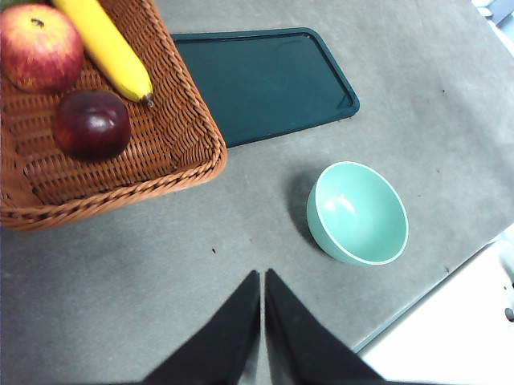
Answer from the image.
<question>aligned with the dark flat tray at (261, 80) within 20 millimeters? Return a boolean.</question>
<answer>false</answer>
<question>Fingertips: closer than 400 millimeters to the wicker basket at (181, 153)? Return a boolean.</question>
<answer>true</answer>
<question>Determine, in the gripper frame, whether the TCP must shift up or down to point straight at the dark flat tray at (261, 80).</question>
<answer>up</answer>
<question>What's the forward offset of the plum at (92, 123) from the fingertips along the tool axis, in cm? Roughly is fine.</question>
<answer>approximately 20 centimeters</answer>
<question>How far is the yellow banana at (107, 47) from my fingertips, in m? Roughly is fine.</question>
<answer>approximately 0.32 meters</answer>
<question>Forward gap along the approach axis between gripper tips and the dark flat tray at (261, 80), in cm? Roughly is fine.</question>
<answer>approximately 41 centimeters</answer>
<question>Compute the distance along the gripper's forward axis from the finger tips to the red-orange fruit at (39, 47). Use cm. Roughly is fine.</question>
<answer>approximately 22 centimeters</answer>
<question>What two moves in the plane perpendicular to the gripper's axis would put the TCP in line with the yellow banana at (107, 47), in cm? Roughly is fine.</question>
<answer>15 centimeters to the left, then 8 centimeters up</answer>
